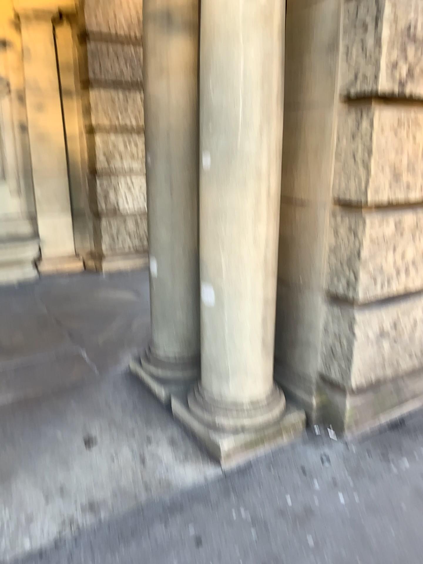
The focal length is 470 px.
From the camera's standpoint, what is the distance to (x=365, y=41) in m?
2.18

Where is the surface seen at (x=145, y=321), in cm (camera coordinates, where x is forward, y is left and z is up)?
(418, 58, -41)

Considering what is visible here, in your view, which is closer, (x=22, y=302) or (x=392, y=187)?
(x=392, y=187)

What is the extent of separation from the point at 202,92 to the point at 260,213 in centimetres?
63

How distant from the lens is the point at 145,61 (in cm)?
263

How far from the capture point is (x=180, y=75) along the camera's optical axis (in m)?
2.65

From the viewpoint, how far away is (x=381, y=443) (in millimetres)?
2555

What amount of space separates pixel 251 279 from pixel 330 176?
0.69 meters

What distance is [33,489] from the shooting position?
220 centimetres

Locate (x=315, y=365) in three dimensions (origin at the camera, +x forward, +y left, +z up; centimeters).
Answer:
(278, -62, -53)

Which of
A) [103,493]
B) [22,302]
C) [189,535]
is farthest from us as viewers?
[22,302]

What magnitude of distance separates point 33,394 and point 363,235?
2215mm

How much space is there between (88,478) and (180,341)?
1.07 m

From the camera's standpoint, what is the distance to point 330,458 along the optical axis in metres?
2.43

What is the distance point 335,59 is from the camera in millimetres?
2301

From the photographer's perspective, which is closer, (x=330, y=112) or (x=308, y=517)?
(x=308, y=517)

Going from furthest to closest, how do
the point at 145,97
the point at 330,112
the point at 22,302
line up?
1. the point at 22,302
2. the point at 145,97
3. the point at 330,112

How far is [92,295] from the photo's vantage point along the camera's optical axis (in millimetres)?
4934

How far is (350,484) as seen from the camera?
224 centimetres

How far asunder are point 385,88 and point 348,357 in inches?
54.6

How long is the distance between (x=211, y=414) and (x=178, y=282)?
86 cm

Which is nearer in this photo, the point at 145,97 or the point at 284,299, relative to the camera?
the point at 145,97

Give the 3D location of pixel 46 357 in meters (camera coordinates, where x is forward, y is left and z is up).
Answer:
(3.47, 1.22, -0.60)
